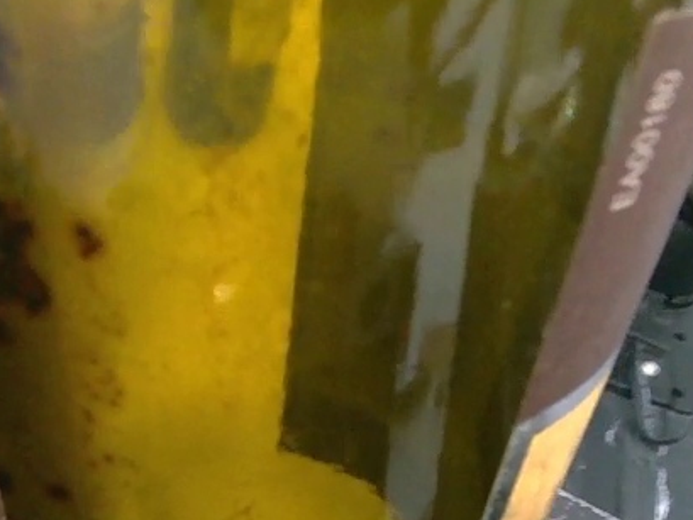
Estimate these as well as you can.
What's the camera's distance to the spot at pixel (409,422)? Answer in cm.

I'd estimate 6.3 cm.

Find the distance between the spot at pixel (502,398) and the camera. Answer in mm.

Looks like 62 mm.

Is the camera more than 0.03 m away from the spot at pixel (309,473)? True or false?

True.

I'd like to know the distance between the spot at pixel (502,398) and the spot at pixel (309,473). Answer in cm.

It comes to 1.8 cm.

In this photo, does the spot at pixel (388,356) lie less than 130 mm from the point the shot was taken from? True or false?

True.

